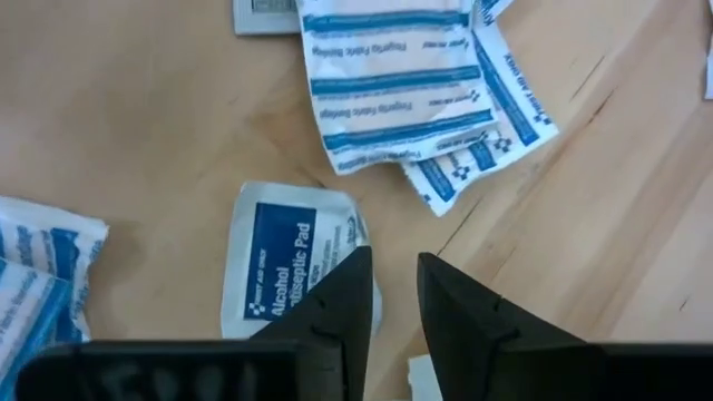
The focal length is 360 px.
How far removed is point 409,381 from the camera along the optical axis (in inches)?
4.92

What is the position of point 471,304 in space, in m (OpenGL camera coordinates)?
(0.022, -0.020, -0.072)

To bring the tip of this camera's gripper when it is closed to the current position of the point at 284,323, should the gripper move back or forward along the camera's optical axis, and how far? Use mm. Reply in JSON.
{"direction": "back", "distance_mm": 45}

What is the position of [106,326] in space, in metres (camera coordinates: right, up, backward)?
(-0.072, -0.035, -0.102)

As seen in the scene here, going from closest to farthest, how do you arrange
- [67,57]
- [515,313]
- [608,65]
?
[515,313]
[67,57]
[608,65]

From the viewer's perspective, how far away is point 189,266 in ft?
0.349

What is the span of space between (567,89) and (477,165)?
5.4cm

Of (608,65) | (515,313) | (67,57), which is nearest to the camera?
(515,313)

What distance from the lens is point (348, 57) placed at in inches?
4.08

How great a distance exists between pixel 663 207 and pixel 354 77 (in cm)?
14.2

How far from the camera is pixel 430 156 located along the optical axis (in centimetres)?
11.0

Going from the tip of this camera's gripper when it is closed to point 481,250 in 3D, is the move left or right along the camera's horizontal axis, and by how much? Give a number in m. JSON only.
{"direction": "right", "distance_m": 0.034}

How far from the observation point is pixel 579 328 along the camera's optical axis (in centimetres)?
14.3

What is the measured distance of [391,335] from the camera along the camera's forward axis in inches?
4.85

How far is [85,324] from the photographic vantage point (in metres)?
0.099

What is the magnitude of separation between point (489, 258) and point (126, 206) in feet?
0.389

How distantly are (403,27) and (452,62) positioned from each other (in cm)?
1.9

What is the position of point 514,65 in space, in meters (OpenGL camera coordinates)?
(0.052, 0.046, -0.120)

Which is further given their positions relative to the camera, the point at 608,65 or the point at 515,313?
the point at 608,65

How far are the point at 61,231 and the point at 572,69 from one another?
0.570 ft

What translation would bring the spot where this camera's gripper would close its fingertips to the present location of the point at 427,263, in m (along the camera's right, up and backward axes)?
(0.008, 0.003, 0.012)

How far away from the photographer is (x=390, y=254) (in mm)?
121

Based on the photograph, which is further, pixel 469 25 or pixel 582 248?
pixel 582 248

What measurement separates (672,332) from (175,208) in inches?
8.02

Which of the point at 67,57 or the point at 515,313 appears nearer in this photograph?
the point at 515,313

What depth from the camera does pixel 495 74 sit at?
0.118 m

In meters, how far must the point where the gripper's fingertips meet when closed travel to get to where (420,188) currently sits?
0.025
